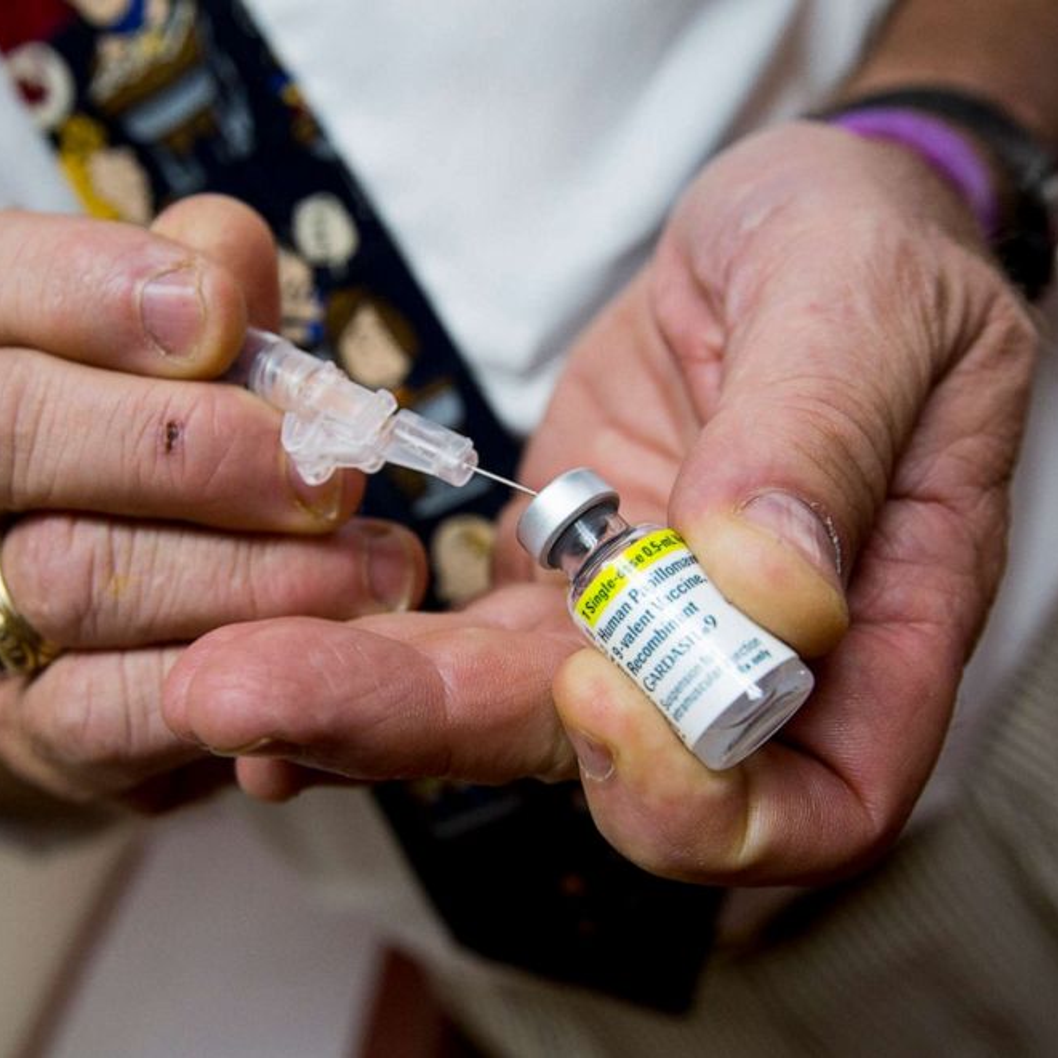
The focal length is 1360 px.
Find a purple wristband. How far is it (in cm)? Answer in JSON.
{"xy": [933, 152], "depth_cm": 22.7}
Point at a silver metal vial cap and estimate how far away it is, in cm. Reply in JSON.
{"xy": [561, 509], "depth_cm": 17.4}
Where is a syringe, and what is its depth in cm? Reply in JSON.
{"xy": [348, 420], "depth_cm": 19.0}
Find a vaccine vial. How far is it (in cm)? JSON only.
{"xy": [665, 621], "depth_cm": 15.6}
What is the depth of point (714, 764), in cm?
15.8
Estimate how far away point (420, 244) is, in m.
0.25
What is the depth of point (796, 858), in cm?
16.5
